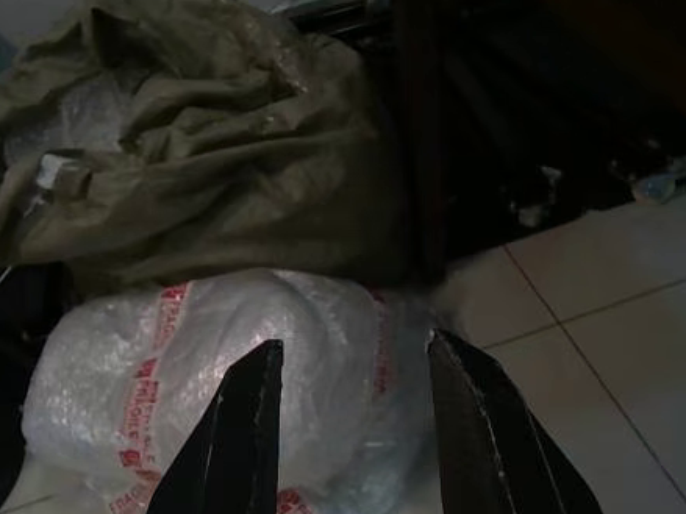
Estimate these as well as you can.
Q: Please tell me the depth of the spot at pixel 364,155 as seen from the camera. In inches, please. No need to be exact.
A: The spot at pixel 364,155 sits about 31 inches away.
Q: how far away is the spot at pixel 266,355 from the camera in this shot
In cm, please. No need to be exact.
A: It's about 10 centimetres away.
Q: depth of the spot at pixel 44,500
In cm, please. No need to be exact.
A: Approximately 87 centimetres.
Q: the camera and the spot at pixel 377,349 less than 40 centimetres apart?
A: no
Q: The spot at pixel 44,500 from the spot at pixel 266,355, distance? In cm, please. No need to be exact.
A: 92 centimetres or so.
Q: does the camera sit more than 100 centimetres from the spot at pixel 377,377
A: no
